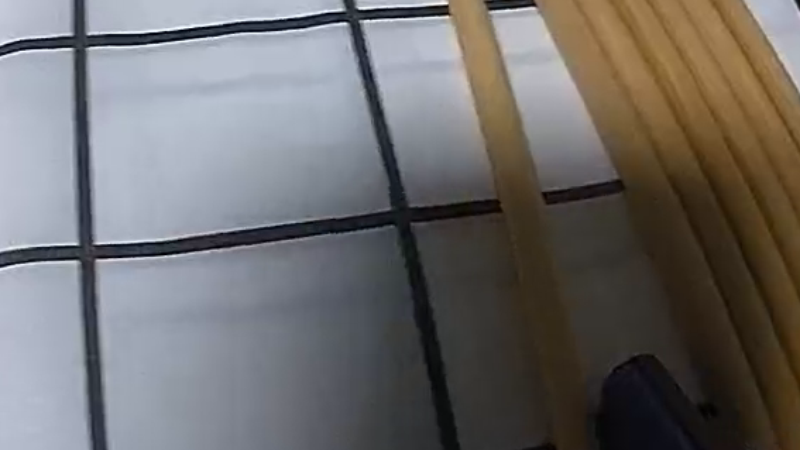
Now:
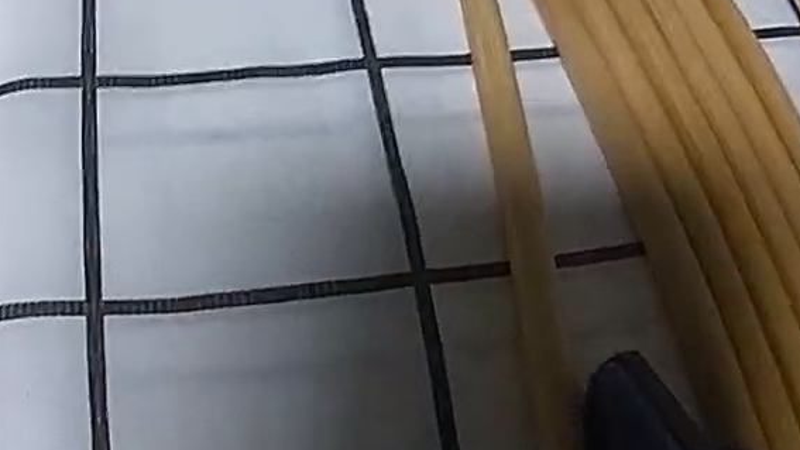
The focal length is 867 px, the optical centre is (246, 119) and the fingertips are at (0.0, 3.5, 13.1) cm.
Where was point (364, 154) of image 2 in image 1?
[347, 102]
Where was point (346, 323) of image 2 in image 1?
[336, 258]
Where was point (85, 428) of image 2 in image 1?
[80, 370]
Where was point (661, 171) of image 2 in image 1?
[640, 114]
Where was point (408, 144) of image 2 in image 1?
[390, 92]
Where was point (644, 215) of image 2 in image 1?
[626, 158]
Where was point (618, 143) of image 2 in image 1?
[598, 89]
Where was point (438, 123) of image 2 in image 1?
[419, 72]
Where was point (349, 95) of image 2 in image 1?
[330, 46]
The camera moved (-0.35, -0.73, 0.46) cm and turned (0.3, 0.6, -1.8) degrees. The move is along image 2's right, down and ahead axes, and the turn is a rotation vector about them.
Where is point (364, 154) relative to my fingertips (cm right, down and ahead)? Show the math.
Same point in image 1: (347, 102)
Lens distortion: small
With the camera's turn undone = (347, 102) rotated by (-0.3, -0.6, 1.8) degrees = (338, 110)
Disparity in y = 110 − 154 = -44 px
Pixels from centre = 110 − 119 = -9 px
Depth = (focal length × move down − pixels from centre × move ahead) / disparity = (867 × (-0.73) − (-9) × 0.46) / (-44) = (-632.91 − (-4.14)) / (-44) = -628.77 / (-44) = 14.3 cm
Right of the camera = (x − centre x) × depth / focal length = (364 − 246) × 14.3 / 867 = 1.9 cm
Down from the camera = (y − centre y) × depth / focal length = (154 − 119) × 14.3 / 867 = 0.6 cm
From the fingertips = (right, down, depth) − fingertips = (1.9, 0.6, 14.3) − (0.0, 3.5, 13.1) = (1.9, -2.9, 1.2) cm
Between the fingers? no
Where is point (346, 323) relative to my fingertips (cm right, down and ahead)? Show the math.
Same point in image 1: (336, 258)
Lens distortion: small
With the camera's turn undone = (336, 258) rotated by (-0.3, -0.6, 1.8) degrees = (322, 265)
Disparity in y = 265 − 323 = -58 px
Pixels from centre = 265 − 119 = 146 px
Depth = (focal length × move down − pixels from centre × move ahead) / disparity = (867 × (-0.73) − 146 × 0.46) / (-58) = (-632.91 − 67.16) / (-58) = -700.07 / (-58) = 12.1 cm
Right of the camera = (x − centre x) × depth / focal length = (346 − 246) × 12.1 / 867 = 1.4 cm
Down from the camera = (y − centre y) × depth / focal length = (323 − 119) × 12.1 / 867 = 2.8 cm
From the fingertips = (right, down, depth) − fingertips = (1.4, 2.8, 12.1) − (0.0, 3.5, 13.1) = (1.4, -0.7, -1.0) cm
Between the fingers? yes
